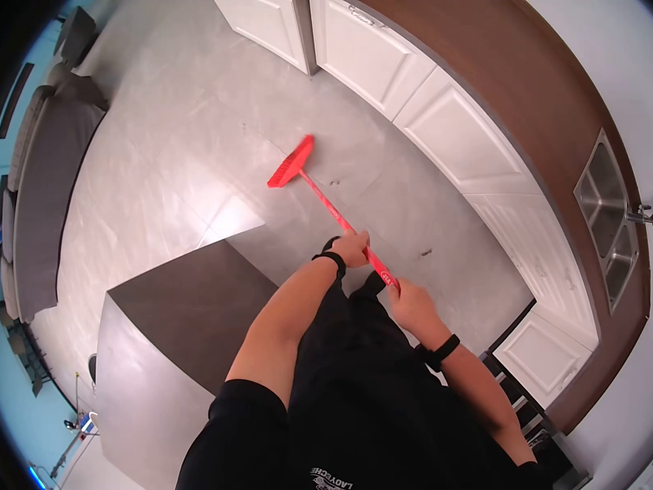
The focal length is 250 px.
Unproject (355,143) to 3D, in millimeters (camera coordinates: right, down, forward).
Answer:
(144, -547, 1264)

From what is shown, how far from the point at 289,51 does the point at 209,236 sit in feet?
3.737

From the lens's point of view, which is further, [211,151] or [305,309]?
[211,151]

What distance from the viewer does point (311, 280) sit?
16.73 inches

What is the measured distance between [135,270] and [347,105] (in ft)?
5.720

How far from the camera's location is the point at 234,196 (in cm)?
135.2

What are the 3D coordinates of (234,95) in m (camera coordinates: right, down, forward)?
(-0.574, -0.894, 1.246)

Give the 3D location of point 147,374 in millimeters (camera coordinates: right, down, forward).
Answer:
(-528, 352, 511)

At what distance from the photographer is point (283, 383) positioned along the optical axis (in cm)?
26.3

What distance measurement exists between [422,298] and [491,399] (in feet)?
0.758

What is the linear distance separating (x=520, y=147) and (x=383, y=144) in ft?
2.711

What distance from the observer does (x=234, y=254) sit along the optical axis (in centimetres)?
128.5

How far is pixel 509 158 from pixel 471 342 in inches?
53.54

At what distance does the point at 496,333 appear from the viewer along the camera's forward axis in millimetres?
1460

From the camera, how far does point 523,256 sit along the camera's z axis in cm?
103.5

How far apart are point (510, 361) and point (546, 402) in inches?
17.49

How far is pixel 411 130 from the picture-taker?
1060 millimetres

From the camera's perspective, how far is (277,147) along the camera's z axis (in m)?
1.275

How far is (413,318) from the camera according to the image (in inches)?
15.99

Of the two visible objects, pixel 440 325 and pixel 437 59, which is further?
pixel 437 59

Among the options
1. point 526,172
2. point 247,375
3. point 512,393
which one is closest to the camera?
point 247,375

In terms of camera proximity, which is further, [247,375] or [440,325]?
[440,325]

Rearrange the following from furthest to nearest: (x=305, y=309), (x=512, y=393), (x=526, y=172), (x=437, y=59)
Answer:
(x=512, y=393)
(x=526, y=172)
(x=437, y=59)
(x=305, y=309)
